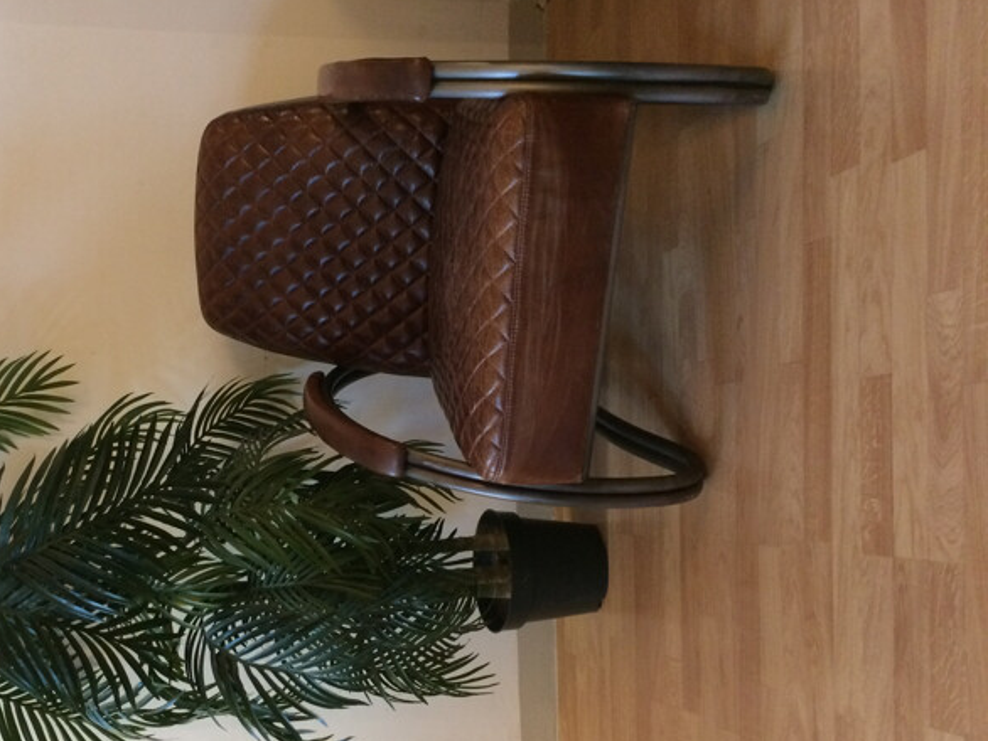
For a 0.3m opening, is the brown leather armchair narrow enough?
Nope

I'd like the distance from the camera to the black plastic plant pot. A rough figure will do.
~2.8m

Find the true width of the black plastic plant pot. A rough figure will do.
~0.2m

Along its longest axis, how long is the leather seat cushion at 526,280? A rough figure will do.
~0.5m

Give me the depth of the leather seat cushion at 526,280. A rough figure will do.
~2.2m

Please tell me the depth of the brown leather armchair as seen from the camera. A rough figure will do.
~2.4m

